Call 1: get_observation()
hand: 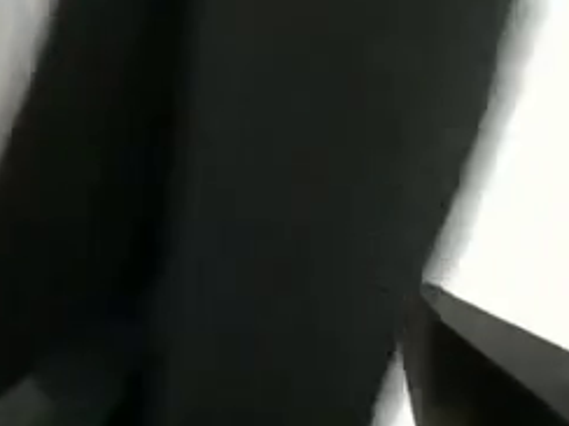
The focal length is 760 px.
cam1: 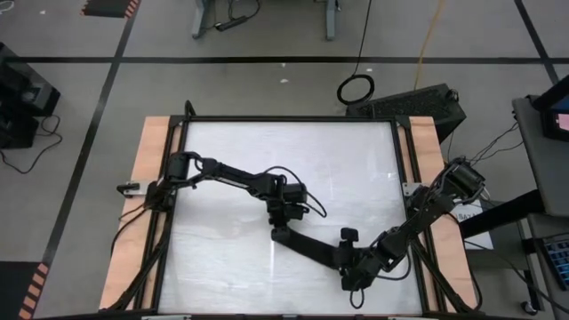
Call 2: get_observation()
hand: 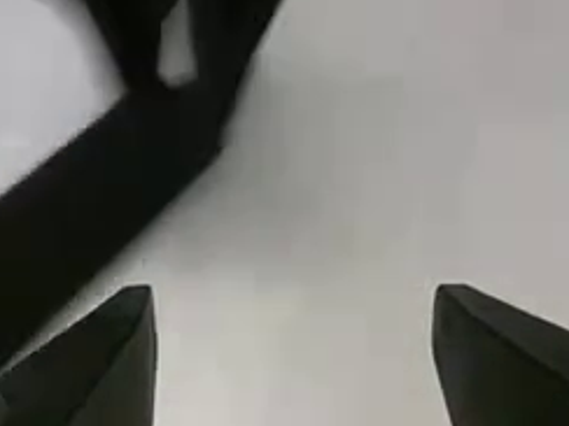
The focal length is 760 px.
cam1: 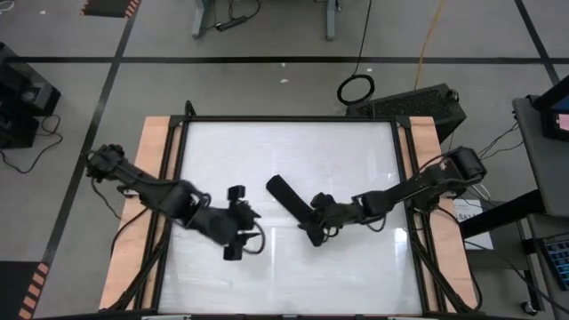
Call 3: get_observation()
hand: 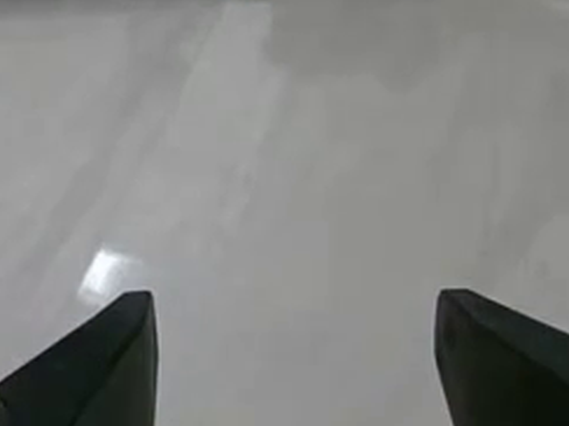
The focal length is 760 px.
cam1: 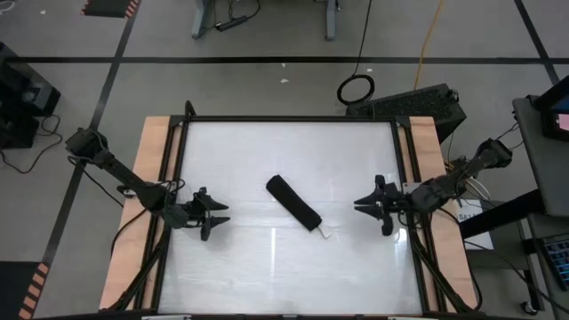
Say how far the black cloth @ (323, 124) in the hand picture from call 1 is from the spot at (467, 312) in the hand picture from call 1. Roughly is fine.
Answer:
3 cm
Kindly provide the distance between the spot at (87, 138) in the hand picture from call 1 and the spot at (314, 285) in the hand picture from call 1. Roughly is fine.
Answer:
4 cm
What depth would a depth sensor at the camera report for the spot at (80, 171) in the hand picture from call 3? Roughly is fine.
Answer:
19 cm
